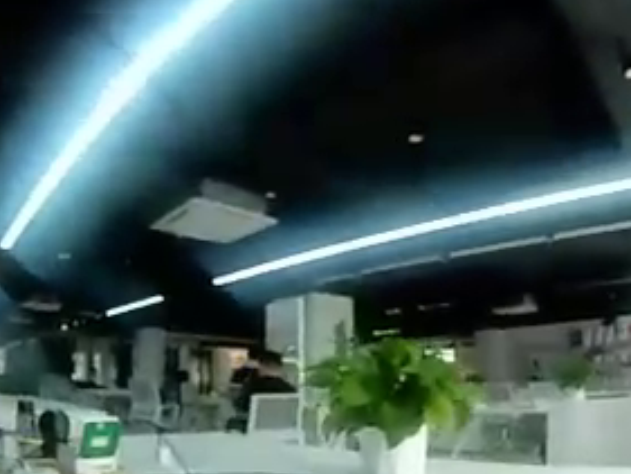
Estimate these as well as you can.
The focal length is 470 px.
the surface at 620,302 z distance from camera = 170.6 in
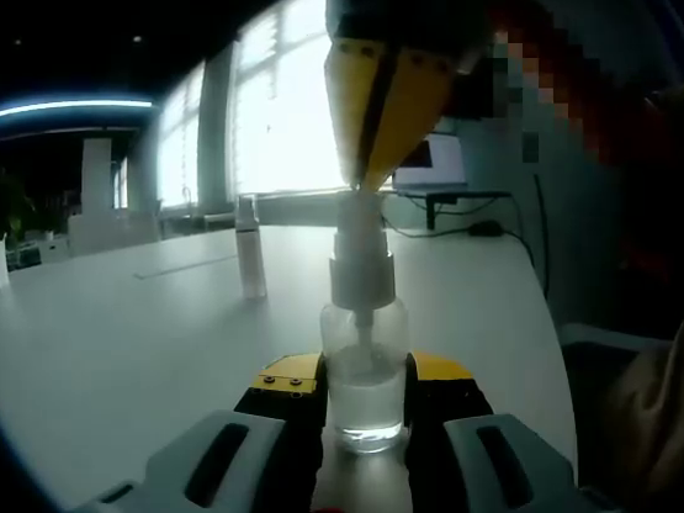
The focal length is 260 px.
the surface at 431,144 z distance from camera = 33.8 in
